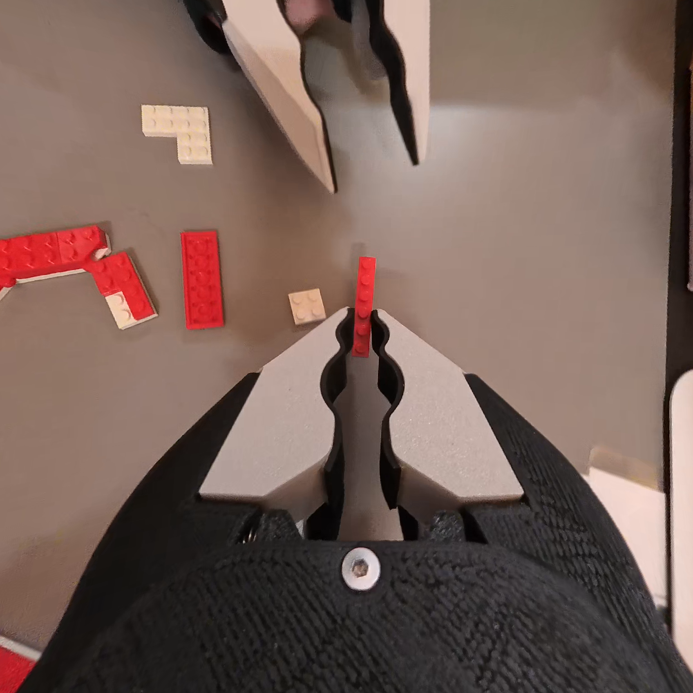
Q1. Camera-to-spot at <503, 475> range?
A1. Looks like 0.067 metres.

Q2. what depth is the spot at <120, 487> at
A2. 0.147 metres or so.

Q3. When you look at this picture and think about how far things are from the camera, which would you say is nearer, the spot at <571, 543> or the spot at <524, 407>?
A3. The spot at <571, 543>.

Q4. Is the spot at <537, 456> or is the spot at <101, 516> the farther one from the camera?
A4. The spot at <101, 516> is further.

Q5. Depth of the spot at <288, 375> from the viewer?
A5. Maybe 0.097 metres.

